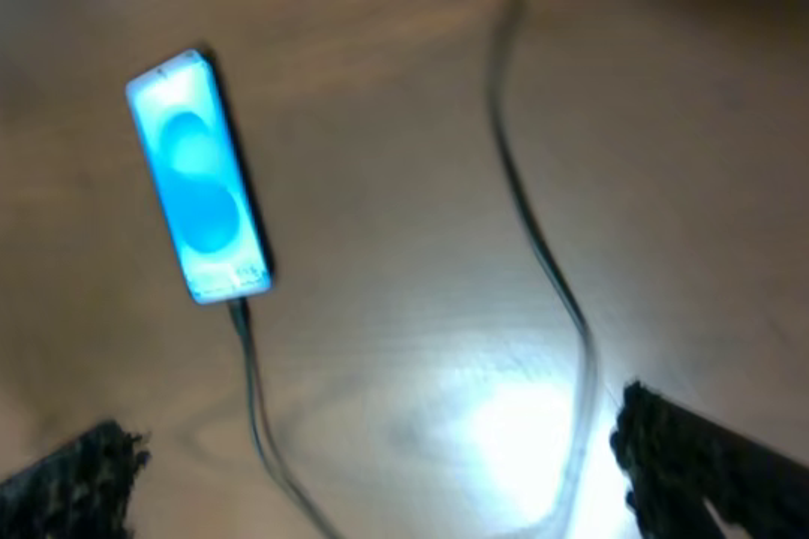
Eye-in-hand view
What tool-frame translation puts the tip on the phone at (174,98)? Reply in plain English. The gripper-frame move from the fingertips to the phone is 12.1 cm left, 4.0 cm up and 26.4 cm forward.
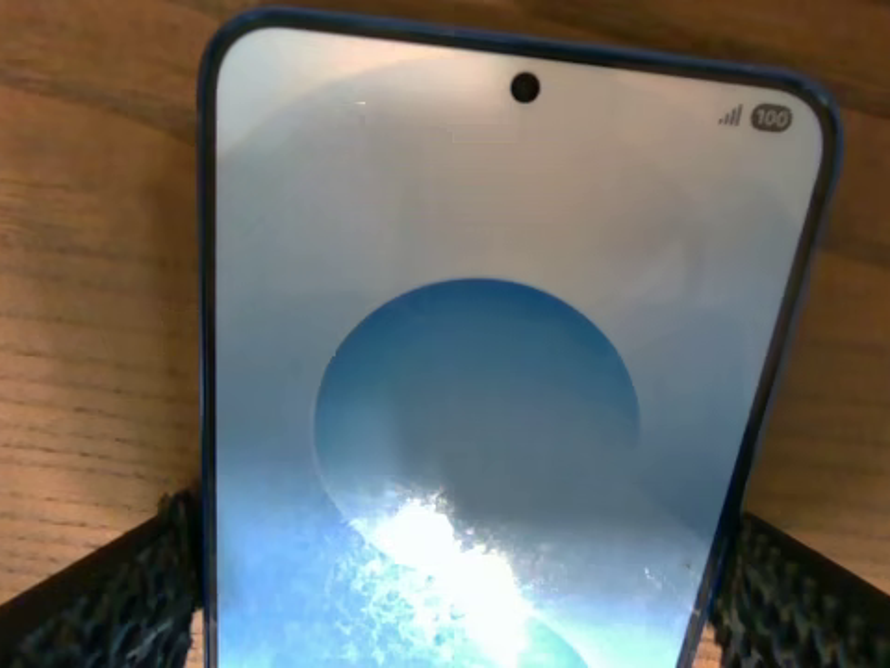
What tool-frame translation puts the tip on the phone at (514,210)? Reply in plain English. The gripper-frame move from the fingertips to the phone is 0.8 cm right, 5.3 cm up and 0.5 cm forward.
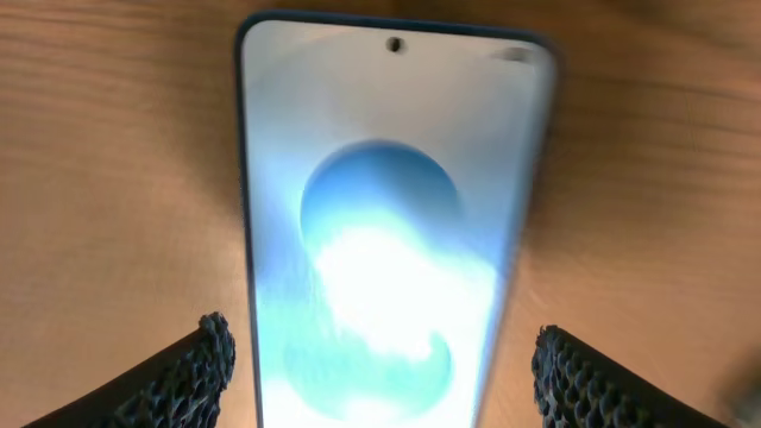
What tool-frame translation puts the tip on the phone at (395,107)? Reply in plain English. The gripper-frame move from the fingertips to the phone is 0.4 cm right, 5.3 cm up and 3.2 cm forward.
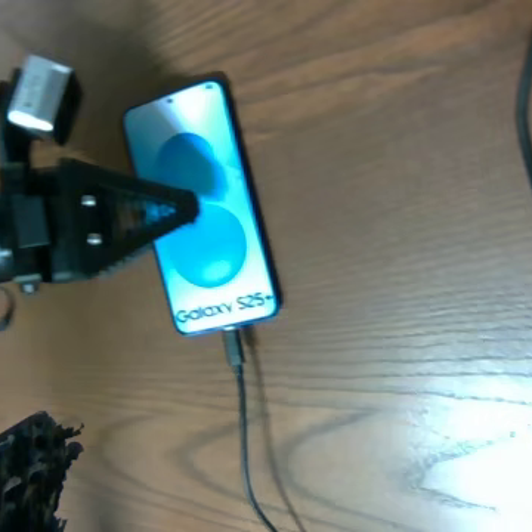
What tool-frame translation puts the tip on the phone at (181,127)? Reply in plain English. The gripper-frame move from the fingertips to the phone is 7.0 cm left, 2.1 cm up and 25.5 cm forward.
